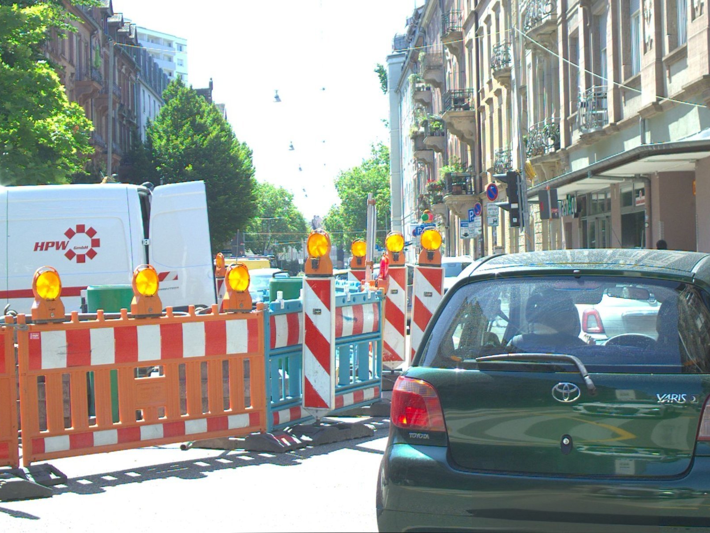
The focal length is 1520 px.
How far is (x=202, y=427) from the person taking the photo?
441 inches

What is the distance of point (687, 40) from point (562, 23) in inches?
518

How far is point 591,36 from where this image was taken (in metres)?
39.4

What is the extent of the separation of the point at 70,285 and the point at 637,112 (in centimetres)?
1597

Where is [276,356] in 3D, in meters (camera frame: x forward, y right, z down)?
(11.71, -0.60, 0.69)

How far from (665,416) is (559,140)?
37.3m

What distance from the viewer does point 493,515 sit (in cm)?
563

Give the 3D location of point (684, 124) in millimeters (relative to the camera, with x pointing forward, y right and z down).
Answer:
(27984, 6072, -2592)

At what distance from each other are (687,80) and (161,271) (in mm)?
11829

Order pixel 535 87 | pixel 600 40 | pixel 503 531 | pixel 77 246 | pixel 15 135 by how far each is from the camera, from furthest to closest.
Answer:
pixel 535 87 → pixel 600 40 → pixel 15 135 → pixel 77 246 → pixel 503 531

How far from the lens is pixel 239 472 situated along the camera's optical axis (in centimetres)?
1034

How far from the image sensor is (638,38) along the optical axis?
106 feet

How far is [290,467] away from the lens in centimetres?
1057

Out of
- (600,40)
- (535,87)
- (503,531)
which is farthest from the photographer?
(535,87)

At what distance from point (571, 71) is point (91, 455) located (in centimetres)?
3293

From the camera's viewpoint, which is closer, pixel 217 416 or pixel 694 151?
pixel 217 416

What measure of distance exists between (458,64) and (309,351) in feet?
224

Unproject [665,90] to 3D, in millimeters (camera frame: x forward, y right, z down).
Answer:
(28911, 5916, -3326)

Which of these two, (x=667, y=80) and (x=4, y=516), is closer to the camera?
(x=4, y=516)

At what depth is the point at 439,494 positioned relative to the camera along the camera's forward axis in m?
5.71

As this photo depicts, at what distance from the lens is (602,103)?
34.4m

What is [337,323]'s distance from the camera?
12.1 metres

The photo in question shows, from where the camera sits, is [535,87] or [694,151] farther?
[535,87]
